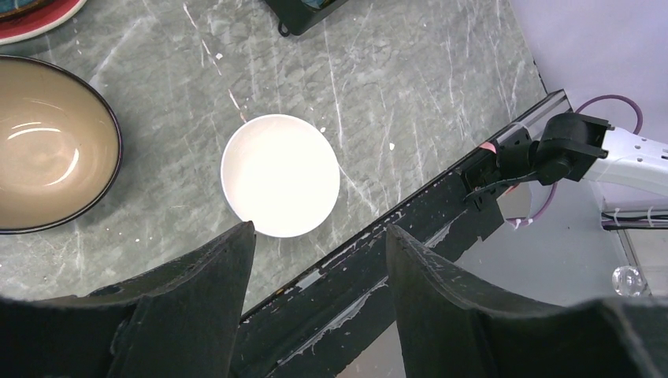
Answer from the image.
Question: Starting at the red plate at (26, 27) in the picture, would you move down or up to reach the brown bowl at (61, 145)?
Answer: Down.

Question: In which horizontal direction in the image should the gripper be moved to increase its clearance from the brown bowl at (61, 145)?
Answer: Right.

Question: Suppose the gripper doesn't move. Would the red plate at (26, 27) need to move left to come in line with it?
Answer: No.

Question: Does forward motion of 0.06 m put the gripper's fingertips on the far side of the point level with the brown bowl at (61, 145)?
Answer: No.

